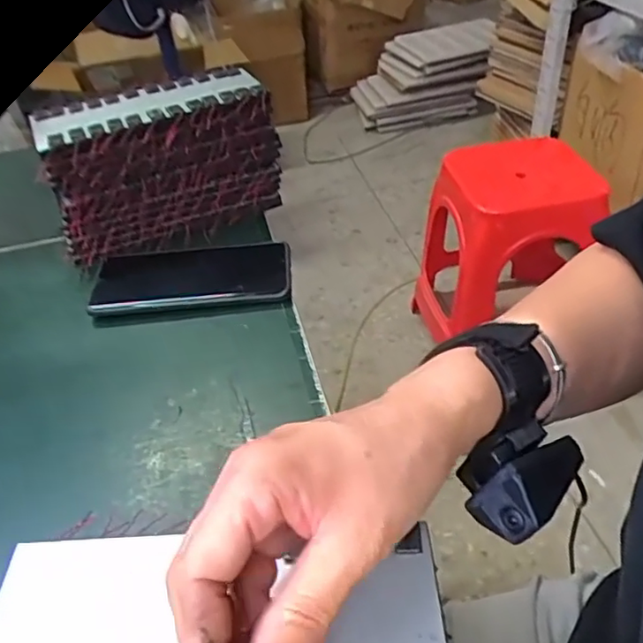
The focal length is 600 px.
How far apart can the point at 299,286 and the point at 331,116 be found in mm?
1017

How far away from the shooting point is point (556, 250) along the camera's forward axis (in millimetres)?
1431

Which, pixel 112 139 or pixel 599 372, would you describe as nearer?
pixel 599 372

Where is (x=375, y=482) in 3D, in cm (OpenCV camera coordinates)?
(2.0, 5.8, 21.8)

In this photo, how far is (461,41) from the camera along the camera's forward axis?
2059 mm

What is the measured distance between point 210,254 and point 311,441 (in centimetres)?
33.7

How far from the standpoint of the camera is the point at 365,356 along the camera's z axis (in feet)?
4.415

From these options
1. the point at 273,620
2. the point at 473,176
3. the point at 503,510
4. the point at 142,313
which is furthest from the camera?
the point at 473,176

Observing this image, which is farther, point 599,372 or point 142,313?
point 142,313

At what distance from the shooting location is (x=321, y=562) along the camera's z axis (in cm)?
20.5

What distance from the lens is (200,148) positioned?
535 millimetres

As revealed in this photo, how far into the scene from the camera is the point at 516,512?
260 mm

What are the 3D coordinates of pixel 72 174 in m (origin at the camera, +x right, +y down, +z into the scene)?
(-0.206, -0.122, 0.500)

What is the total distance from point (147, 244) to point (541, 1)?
1.640m

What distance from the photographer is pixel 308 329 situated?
4.683 feet

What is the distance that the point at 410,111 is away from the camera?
214.3 centimetres

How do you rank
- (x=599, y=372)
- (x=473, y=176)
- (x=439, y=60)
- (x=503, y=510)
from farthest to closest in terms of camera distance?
(x=439, y=60)
(x=473, y=176)
(x=599, y=372)
(x=503, y=510)

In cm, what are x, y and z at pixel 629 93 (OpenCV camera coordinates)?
(58.9, -43.7, 115.7)

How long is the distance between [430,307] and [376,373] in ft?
0.657

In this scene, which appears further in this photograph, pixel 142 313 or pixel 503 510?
pixel 142 313

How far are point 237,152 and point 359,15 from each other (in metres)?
1.962

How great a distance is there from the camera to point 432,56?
2078mm

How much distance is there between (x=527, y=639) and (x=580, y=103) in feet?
4.127
